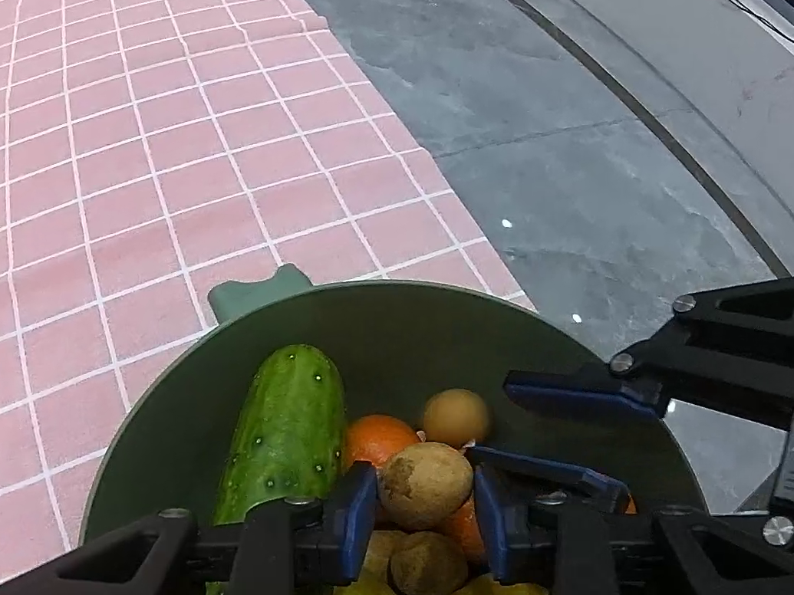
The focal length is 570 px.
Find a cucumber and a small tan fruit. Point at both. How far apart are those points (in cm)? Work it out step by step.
Cucumber: pixel (284, 442), depth ≈ 15.1 cm
Small tan fruit: pixel (457, 415), depth ≈ 21.5 cm
Gap across the image ≈ 5.0 cm
Depth gap = 21.5 − 15.1 = 6.4 cm
Distance = √(gap across the image² + depth gap²) = √(5.0² + 6.4²) = 8.1 cm
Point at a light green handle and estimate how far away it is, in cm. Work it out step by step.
Location: (257, 288)
Edge pixels: (210, 308), (302, 271)
Size in pixels = √((302 − 210)² + (308 − 271)²) = 99 px
Actual size ≈ 3.3 cm
Depth = focal length × actual size / size in pixels = 570 × 3.3 / 99 = 19.0 cm
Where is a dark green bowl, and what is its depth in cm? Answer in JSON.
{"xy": [391, 319], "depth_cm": 20.0}
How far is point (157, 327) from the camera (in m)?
0.252
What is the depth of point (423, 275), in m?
0.299
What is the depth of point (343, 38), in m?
1.090
